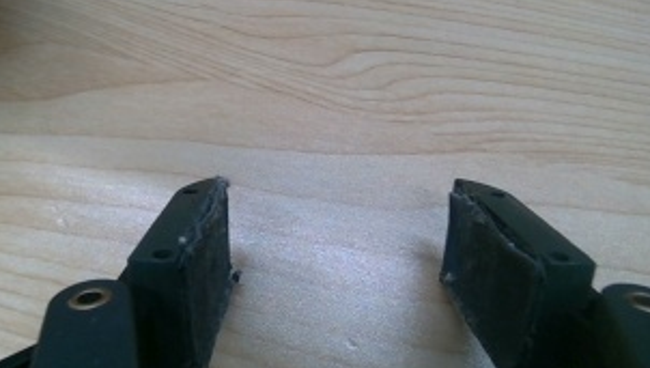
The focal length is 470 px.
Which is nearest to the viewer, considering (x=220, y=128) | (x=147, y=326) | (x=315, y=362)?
(x=147, y=326)

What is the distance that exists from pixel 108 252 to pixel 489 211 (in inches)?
3.30

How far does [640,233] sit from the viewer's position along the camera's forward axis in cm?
11.8

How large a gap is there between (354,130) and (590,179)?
63 mm

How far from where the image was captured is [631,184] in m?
0.125

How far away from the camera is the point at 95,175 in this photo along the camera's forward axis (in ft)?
0.386

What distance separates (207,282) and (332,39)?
9.7 centimetres

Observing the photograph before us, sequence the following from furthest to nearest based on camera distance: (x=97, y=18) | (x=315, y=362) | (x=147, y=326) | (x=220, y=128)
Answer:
1. (x=97, y=18)
2. (x=220, y=128)
3. (x=315, y=362)
4. (x=147, y=326)

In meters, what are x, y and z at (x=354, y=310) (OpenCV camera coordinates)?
(0.006, 0.028, 0.103)

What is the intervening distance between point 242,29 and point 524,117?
89 millimetres

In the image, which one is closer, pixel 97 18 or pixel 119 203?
pixel 119 203

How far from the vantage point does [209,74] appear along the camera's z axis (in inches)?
5.42

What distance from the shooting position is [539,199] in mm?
121

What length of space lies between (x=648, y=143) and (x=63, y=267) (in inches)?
6.09

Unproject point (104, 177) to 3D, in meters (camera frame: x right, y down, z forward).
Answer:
(-0.057, -0.002, 0.118)

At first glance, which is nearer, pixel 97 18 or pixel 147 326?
pixel 147 326

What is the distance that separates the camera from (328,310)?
10.3 centimetres

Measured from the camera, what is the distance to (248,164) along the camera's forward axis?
12.2 centimetres

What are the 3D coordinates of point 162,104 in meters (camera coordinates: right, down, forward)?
(-0.046, -0.023, 0.131)

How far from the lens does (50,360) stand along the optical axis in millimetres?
50

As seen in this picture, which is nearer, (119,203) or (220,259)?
(220,259)

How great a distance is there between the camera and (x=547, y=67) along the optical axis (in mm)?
146

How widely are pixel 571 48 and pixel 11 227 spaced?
167 mm
